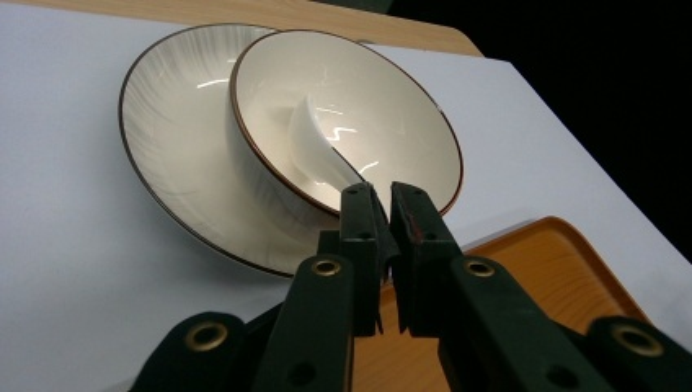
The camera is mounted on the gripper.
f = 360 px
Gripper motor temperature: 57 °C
Say whether the white spoon at pixel 315,147 is located less than 3 inches from the camera that shot this. no
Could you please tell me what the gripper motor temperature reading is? The gripper motor temperature reading is 57 °C.
If you measured straight from the bowl at pixel 348,115 to the white spoon at pixel 315,147 with a ruler, what would you get? 1.7 inches
depth from camera for the bowl at pixel 348,115 7.9 inches
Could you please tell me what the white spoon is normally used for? It is normally used for eating or serving food such as soup.
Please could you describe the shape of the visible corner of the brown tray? Smoothly rounded
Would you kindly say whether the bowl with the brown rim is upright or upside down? The bowl is upright, with its open side facing up.
